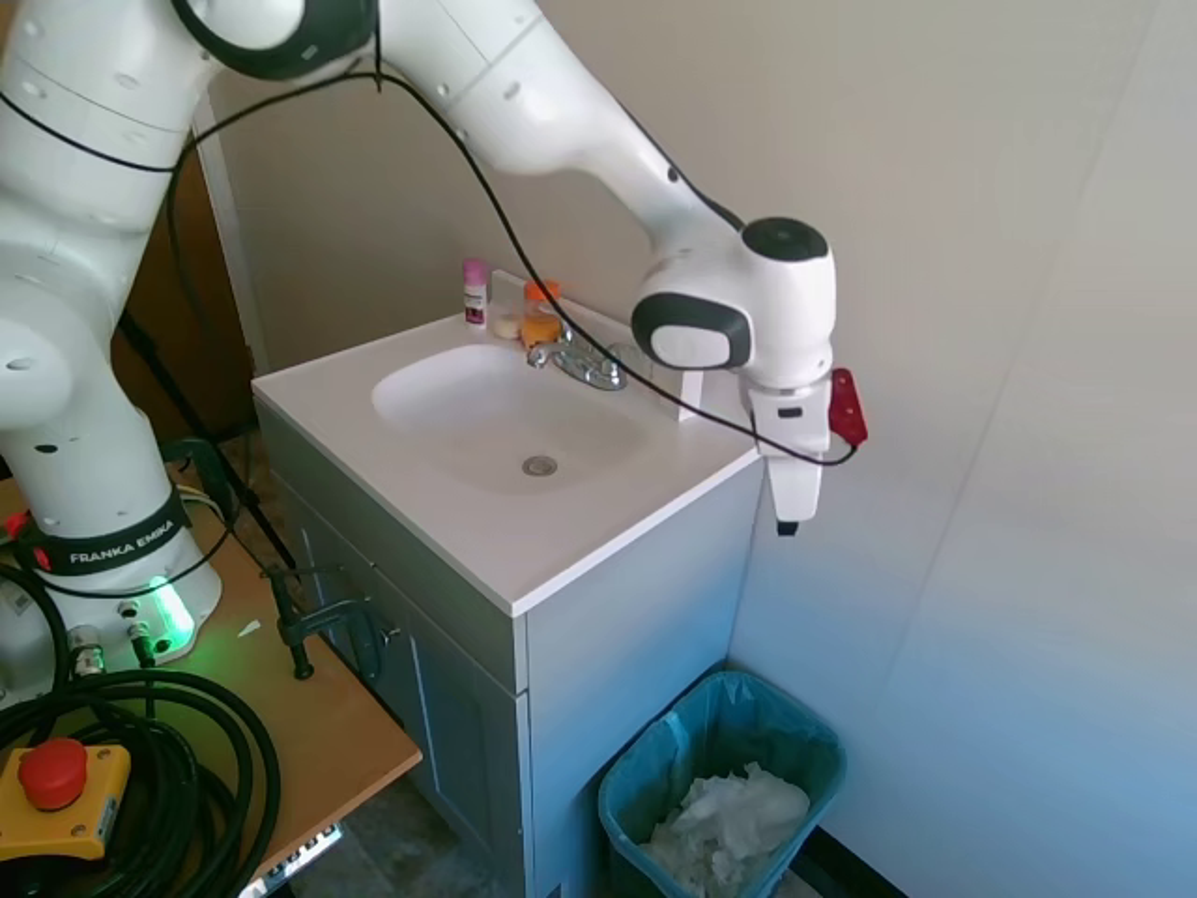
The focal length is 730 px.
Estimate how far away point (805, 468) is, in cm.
64.5
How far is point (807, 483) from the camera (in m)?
0.651
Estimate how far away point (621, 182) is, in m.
0.660
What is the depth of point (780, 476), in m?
0.651
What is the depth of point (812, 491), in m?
0.655
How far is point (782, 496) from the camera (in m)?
0.662
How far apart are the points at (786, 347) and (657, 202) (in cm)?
18.4
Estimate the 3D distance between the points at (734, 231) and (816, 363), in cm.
13.6
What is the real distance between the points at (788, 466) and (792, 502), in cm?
3.8
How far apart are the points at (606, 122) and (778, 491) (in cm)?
34.6
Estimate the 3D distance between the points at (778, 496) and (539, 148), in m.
0.357
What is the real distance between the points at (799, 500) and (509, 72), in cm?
42.0
